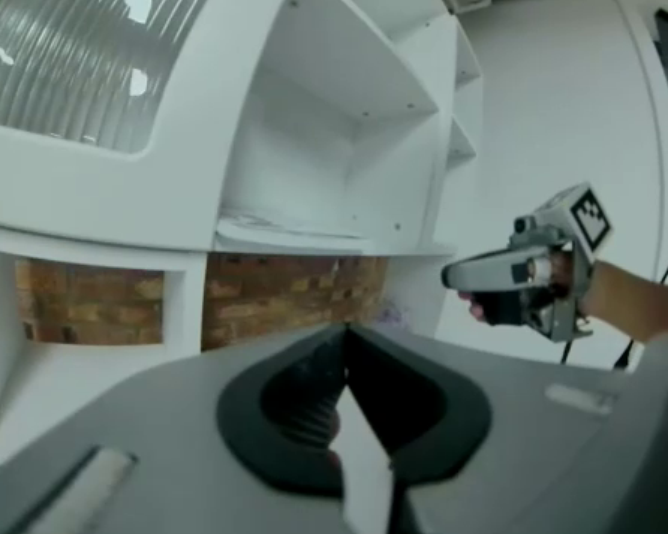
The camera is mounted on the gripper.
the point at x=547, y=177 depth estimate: 60.7 cm
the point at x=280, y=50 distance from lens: 27.3 cm
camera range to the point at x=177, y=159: 12.5 cm
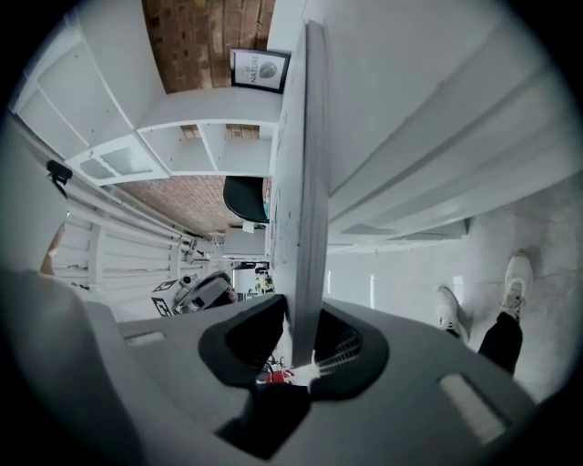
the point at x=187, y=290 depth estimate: 23.9 cm
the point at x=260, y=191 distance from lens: 66.9 cm
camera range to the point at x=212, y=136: 41.4 cm
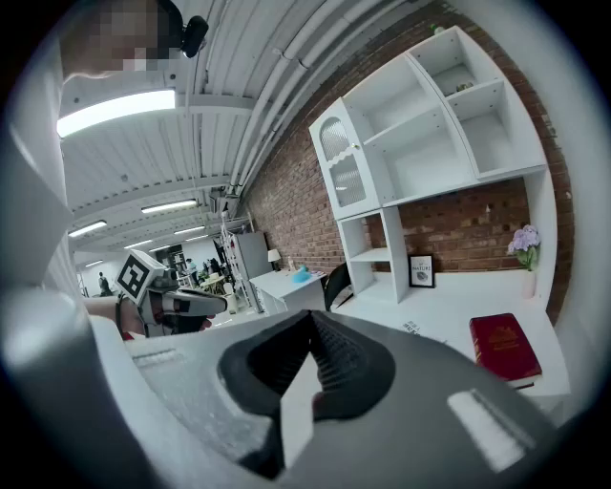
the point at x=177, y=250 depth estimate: 326.4 cm
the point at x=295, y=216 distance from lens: 178.0 cm
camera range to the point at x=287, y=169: 168.1 cm
